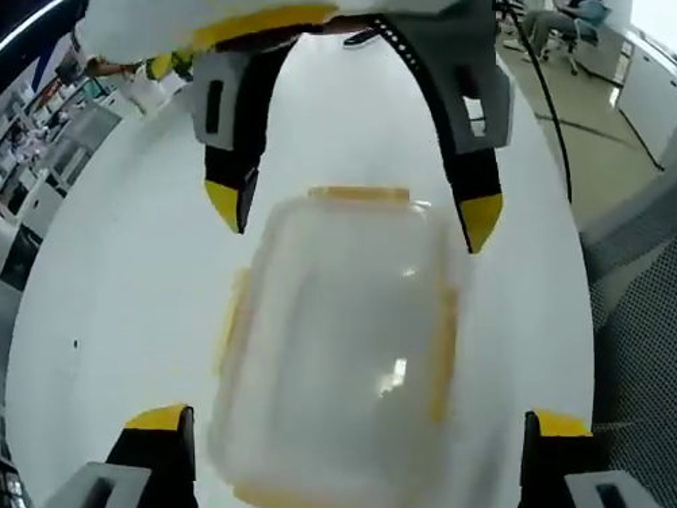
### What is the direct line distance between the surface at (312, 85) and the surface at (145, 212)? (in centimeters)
Roughly 32.5 centimeters.

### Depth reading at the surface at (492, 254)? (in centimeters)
Looks like 20.4 centimeters.

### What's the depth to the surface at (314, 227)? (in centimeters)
I'd say 25.4 centimeters.

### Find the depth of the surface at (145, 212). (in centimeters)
Looks like 35.1 centimeters.

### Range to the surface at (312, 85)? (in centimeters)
41.3 centimeters or so.

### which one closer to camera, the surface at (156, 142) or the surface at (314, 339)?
The surface at (314, 339), it seems.

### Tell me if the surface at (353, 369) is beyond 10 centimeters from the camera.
Yep.

